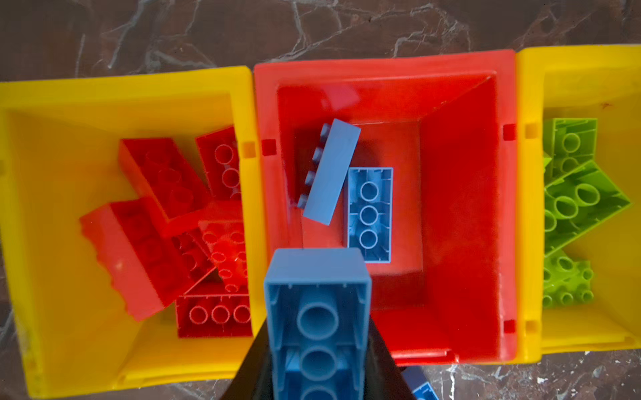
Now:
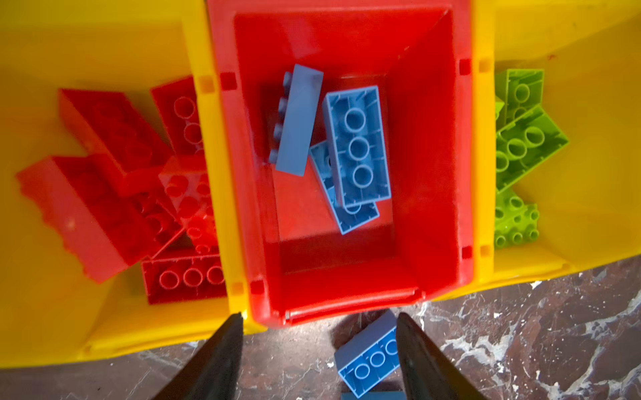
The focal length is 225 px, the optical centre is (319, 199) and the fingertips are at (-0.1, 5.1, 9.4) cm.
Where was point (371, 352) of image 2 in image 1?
out of view
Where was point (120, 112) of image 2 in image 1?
[168, 158]
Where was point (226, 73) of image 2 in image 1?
[267, 140]
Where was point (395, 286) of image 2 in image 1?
[425, 345]
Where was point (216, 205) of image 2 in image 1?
[249, 256]
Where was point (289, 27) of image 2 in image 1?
[329, 92]
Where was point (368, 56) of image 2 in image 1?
[404, 109]
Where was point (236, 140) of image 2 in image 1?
[273, 199]
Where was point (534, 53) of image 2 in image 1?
[585, 101]
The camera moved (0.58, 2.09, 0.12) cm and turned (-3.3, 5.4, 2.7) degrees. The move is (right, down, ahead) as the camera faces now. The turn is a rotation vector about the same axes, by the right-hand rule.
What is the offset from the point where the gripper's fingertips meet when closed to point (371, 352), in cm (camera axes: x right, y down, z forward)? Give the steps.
Same point in image 1: out of view, so can't triangulate
Depth by eye ~ 19.0 cm
Right of the camera ~ 4.4 cm
Down from the camera ~ 12.1 cm
From the fingertips = (right, down, depth) - fingertips = (4.4, 12.1, 19.0) - (-0.1, 5.1, 9.4) = (4.5, 7.0, 9.6) cm
Between the fingers? no
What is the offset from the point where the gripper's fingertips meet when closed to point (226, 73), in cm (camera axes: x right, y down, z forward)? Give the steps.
Same point in image 1: (267, 140)
Lens distortion: small
Corrected for the turn = (267, 140) rotated by (3.3, -5.4, -2.7) degrees = (240, 127)
Disparity in y = 127 - 73 = 54 px
Pixels from centre = 127 - 199 = -72 px
Depth = (focal length * move down - pixels from centre * move ahead) / disparity = (225 * 2.09 - (-72) * 0.12) / 54 = (470.25 - (-8.64)) / 54 = 478.89 / 54 = 8.9 cm
Right of the camera ~ -3.6 cm
Down from the camera ~ -4.6 cm
From the fingertips = (right, down, depth) - fingertips = (-3.6, -4.6, 8.9) - (-0.1, 5.1, 9.4) = (-3.5, -9.7, -0.5) cm
Between the fingers? no
